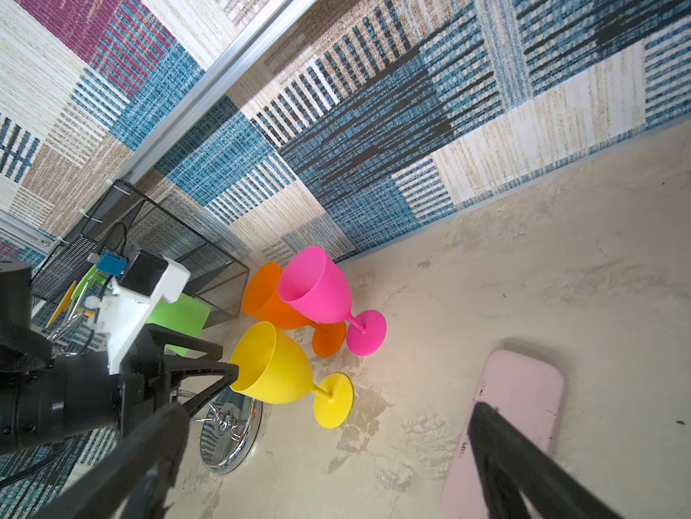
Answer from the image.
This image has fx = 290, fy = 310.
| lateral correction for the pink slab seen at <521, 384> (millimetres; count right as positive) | +195 |
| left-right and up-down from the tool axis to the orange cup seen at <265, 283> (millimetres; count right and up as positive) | [-102, -162] |
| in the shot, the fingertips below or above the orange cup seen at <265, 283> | below |
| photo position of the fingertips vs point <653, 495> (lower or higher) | higher |
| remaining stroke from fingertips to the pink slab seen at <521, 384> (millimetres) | 148 |
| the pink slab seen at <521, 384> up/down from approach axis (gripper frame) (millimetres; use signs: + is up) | -150 |
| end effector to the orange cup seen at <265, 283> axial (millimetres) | 346 |
